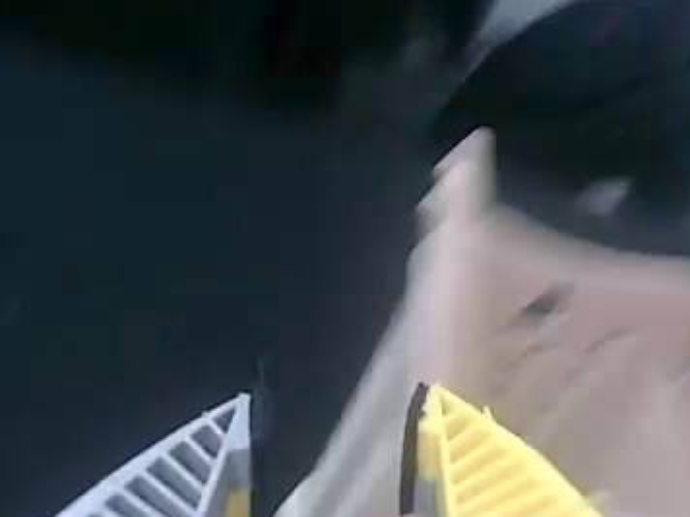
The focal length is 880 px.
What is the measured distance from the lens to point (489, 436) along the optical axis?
11.7cm

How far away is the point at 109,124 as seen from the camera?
418mm

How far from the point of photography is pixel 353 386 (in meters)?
0.365

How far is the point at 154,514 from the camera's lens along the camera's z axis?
99 millimetres

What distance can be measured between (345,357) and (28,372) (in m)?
0.126

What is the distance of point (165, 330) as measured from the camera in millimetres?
354

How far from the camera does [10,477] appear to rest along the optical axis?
0.300m

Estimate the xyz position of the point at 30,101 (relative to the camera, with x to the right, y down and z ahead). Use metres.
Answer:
(-0.146, -0.073, 0.412)

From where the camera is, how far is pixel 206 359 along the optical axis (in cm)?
35.2

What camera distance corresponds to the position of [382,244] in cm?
42.4

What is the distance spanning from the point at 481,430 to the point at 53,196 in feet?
0.996

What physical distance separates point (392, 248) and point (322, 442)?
116 mm

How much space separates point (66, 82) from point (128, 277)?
0.121 metres

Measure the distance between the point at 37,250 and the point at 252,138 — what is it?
0.423 ft

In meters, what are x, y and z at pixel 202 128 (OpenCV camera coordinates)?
(-0.071, -0.064, 0.438)

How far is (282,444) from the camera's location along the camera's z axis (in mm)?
337

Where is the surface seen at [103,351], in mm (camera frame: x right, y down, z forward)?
(-93, 36, 340)

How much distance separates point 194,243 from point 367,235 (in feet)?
0.281
